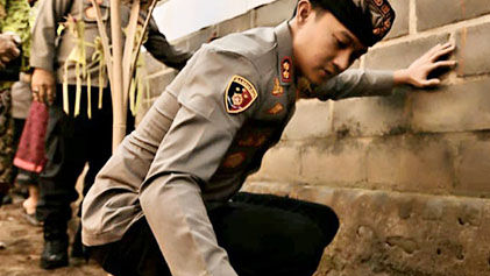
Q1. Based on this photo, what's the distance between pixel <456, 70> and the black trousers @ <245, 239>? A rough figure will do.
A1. 0.7 m.

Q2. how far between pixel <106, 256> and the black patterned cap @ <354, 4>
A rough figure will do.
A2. 0.8 m.

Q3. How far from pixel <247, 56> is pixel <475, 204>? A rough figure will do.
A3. 0.7 m.

